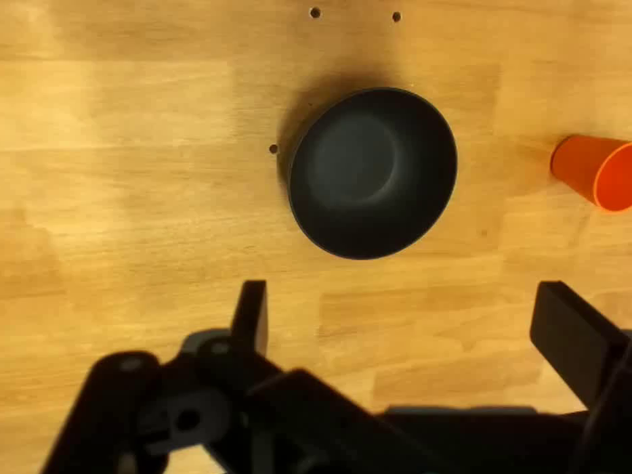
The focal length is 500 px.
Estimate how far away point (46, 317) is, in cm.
53.8
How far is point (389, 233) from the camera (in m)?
0.544
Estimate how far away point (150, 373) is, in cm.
10.4
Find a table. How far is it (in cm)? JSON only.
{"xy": [78, 284], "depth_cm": 53.0}
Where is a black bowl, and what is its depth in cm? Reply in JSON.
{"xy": [362, 177], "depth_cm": 54.4}
